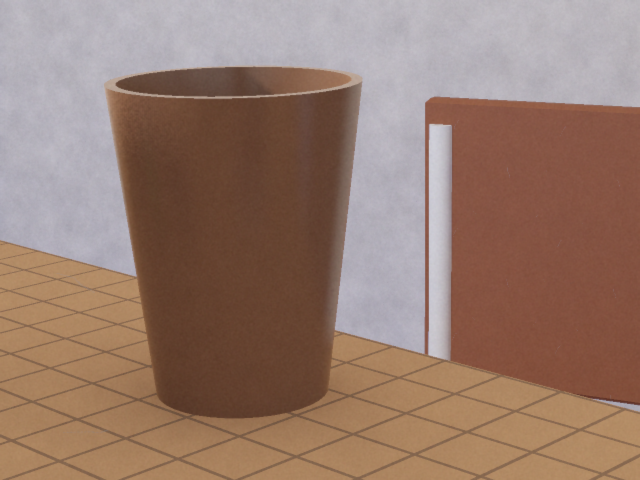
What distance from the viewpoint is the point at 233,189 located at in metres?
0.36

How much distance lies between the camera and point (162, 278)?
14.92 inches

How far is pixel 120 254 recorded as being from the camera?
2.82 meters

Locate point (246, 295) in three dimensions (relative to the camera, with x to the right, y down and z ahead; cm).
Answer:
(-1.9, 1.4, 37.3)

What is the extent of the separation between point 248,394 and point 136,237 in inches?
2.01

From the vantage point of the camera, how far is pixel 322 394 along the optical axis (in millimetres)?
399

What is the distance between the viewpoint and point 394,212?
2.53 meters

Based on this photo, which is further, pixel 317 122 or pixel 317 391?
pixel 317 391

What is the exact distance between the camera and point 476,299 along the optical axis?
171.4 cm

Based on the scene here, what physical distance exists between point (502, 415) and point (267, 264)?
7.5 cm

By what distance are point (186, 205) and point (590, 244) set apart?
4.308 ft

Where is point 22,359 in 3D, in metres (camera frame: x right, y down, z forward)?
(-0.090, 0.036, 0.437)

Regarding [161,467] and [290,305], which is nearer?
[161,467]

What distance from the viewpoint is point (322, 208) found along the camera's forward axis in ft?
1.23

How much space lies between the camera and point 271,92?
41.9 centimetres

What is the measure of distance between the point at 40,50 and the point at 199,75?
2457 millimetres

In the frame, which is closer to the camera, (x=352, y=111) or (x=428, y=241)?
(x=352, y=111)
